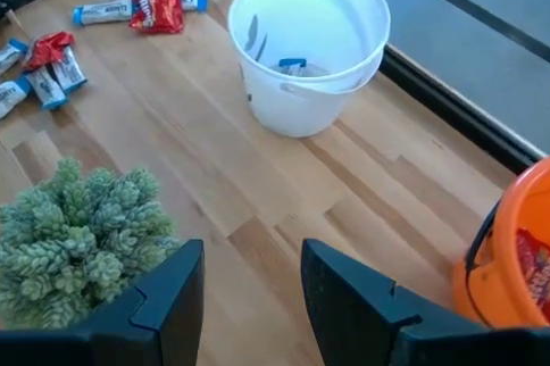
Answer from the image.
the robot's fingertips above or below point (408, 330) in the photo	above
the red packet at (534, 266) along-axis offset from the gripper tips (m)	0.177
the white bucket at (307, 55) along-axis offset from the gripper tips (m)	0.372
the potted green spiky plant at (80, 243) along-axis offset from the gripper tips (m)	0.118
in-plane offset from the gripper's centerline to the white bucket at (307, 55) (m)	right: 0.088 / up: 0.054
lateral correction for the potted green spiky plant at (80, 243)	left
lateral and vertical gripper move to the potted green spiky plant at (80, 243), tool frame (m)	left: 0.105 / down: 0.061
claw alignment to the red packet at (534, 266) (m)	right: 0.258 / down: 0.116
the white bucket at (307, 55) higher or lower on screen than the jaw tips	higher
